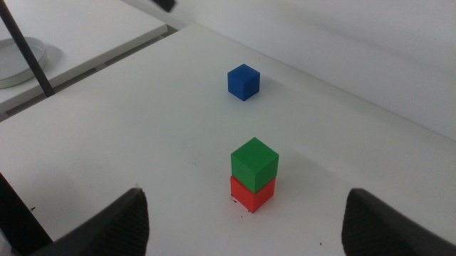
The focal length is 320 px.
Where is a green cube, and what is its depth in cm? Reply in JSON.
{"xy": [254, 158], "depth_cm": 45.3}
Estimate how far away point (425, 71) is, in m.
0.570
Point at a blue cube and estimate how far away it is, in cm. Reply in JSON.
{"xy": [243, 75], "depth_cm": 66.1}
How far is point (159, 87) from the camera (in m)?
0.724
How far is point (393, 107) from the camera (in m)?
0.650
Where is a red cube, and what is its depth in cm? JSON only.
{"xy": [252, 200], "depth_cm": 48.5}
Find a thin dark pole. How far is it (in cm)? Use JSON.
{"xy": [46, 89], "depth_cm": 69.1}
